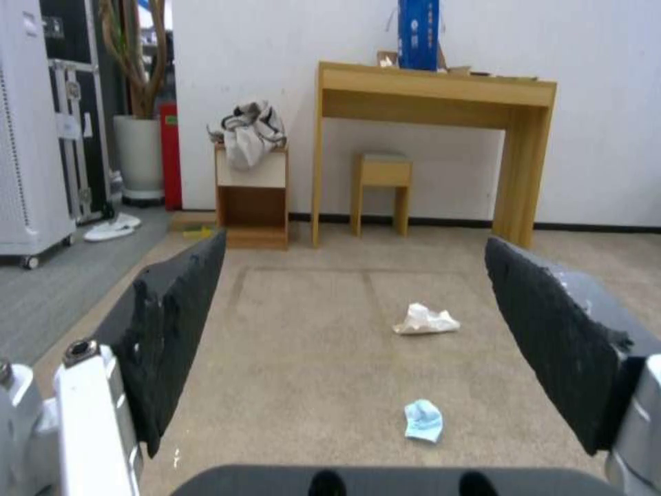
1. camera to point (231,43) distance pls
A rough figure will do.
2.2 m
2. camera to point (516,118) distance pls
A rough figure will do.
2.2 m
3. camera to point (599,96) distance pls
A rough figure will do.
2.4 m
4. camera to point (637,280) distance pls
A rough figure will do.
1.9 m
